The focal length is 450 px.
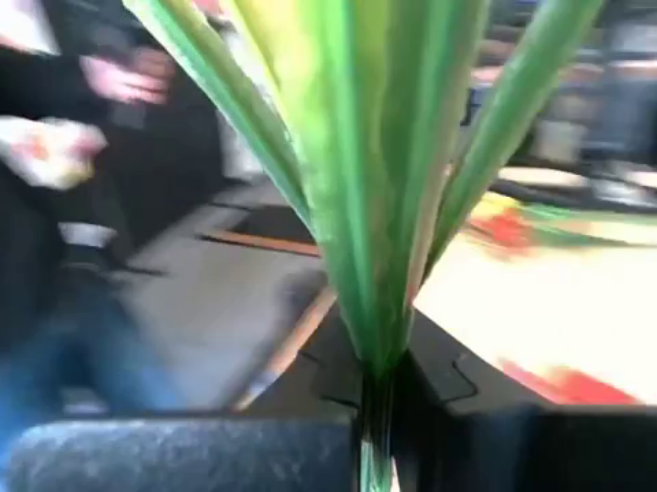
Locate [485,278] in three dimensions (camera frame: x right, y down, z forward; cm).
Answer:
(24.5, 5.0, 70.2)

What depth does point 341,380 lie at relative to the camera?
65 mm

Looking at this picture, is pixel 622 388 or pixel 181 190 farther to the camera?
pixel 181 190

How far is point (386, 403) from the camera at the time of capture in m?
0.086

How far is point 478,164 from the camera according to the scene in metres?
0.081

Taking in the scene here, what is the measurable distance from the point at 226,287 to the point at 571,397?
2.027 m

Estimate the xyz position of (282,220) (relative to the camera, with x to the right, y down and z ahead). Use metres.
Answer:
(-0.311, -0.172, 2.998)

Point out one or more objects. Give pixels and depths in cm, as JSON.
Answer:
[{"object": "leaves", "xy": [345, 152], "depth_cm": 7.0}]

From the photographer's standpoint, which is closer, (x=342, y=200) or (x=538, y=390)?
(x=342, y=200)

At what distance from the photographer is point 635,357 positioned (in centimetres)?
52.7

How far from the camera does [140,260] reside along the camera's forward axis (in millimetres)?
2603

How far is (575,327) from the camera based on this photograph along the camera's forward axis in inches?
22.89

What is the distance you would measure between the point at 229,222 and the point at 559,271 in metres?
2.612

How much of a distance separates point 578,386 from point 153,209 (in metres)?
2.574

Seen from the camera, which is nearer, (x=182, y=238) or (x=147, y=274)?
(x=147, y=274)

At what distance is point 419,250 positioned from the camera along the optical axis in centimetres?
7.8

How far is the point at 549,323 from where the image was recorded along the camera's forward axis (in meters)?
0.595

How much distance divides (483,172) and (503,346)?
543 mm
